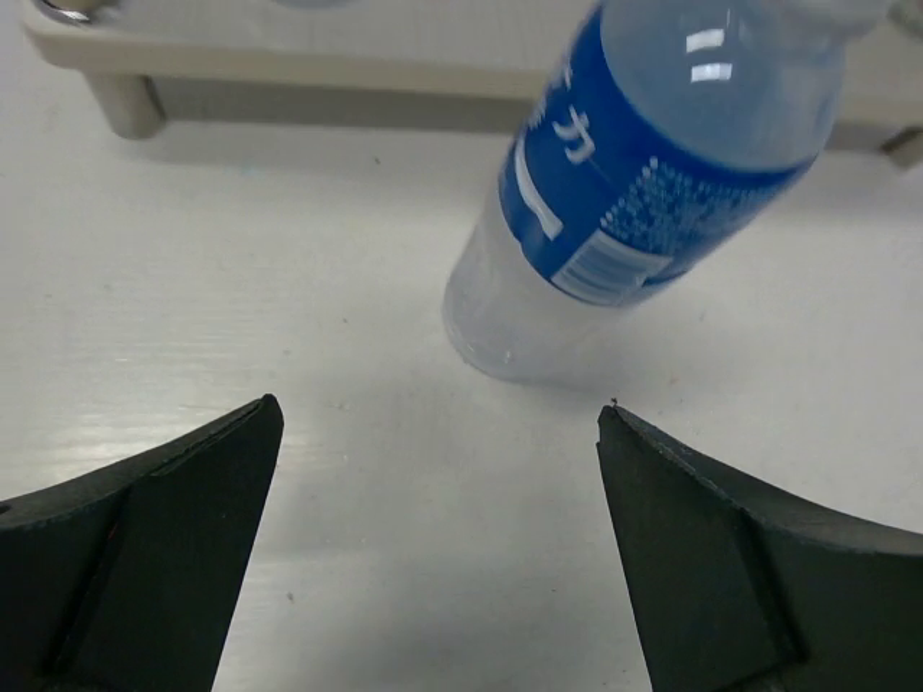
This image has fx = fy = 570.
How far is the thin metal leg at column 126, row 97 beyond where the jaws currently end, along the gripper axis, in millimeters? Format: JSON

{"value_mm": 150}

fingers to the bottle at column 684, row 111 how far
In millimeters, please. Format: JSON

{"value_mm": 91}

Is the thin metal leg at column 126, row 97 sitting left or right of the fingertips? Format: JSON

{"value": "left"}

